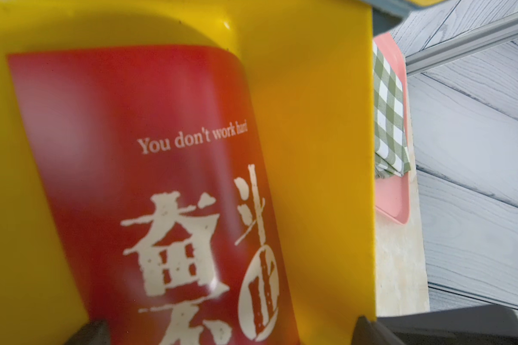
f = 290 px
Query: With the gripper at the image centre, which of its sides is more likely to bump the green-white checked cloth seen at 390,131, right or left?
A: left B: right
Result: B
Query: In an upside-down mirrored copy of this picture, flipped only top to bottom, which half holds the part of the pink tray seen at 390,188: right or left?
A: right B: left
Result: A
